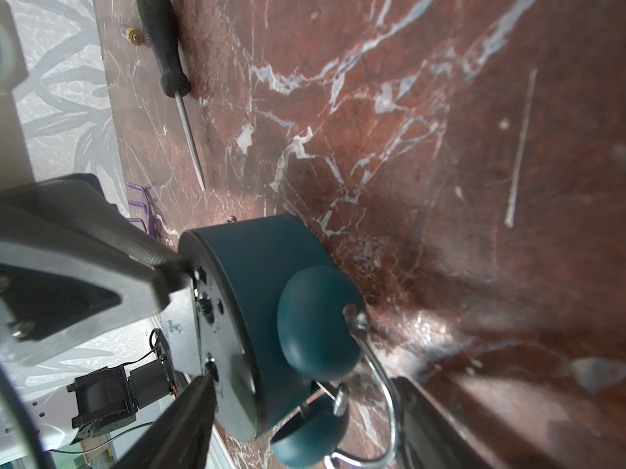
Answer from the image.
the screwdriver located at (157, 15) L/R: Left.
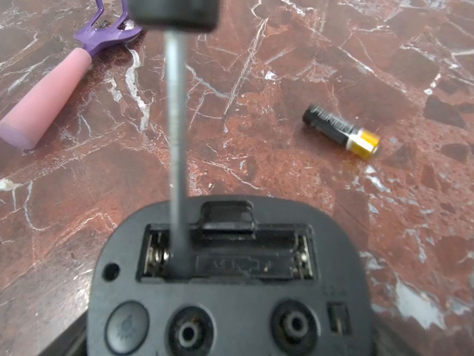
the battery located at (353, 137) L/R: Right.
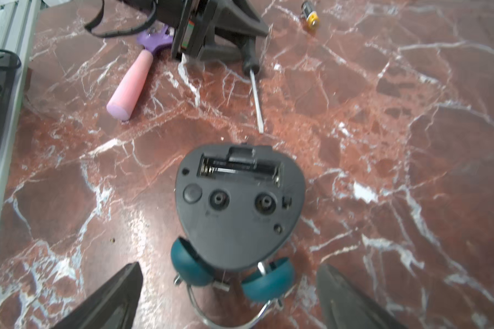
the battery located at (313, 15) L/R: Right.
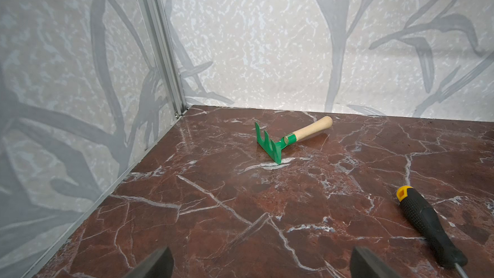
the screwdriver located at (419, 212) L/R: Right.
